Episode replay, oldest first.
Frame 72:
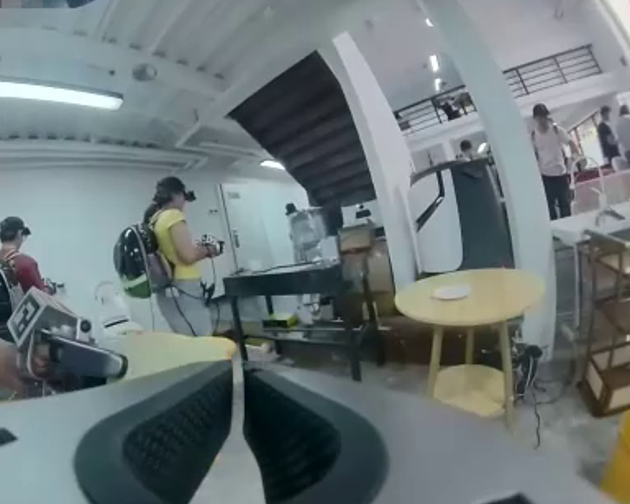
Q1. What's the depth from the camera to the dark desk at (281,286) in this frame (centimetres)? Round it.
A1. ~147 centimetres

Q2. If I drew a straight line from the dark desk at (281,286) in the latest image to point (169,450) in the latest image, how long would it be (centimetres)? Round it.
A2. ~142 centimetres

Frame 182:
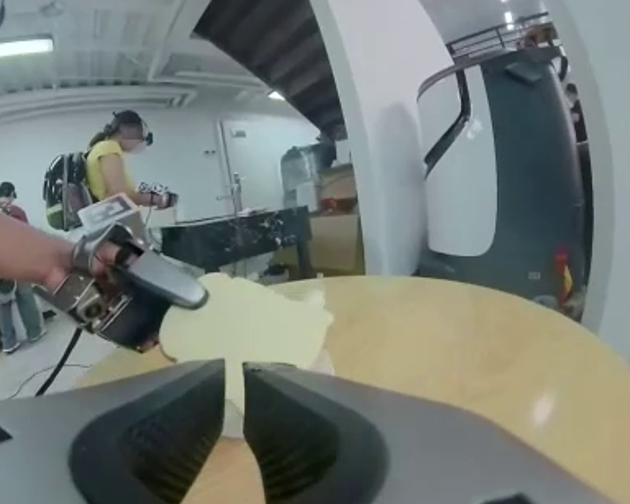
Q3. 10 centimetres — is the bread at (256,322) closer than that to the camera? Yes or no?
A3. no

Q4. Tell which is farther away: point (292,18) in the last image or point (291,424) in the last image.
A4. point (292,18) in the last image

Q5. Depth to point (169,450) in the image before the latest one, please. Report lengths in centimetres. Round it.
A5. ~6 centimetres

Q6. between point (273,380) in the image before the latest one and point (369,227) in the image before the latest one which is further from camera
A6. point (369,227) in the image before the latest one

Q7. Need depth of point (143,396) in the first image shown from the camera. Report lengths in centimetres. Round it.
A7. ~6 centimetres

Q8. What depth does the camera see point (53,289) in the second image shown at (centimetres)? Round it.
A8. ~16 centimetres

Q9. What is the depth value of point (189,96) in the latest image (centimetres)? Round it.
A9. ~224 centimetres

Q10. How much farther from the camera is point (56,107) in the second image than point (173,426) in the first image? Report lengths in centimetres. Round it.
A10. 127 centimetres

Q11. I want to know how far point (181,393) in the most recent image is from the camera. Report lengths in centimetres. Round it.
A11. ~7 centimetres

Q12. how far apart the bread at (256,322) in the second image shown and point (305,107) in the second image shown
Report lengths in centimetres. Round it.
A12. ~267 centimetres

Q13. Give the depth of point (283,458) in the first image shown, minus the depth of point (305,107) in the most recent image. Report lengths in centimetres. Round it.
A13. -230 centimetres

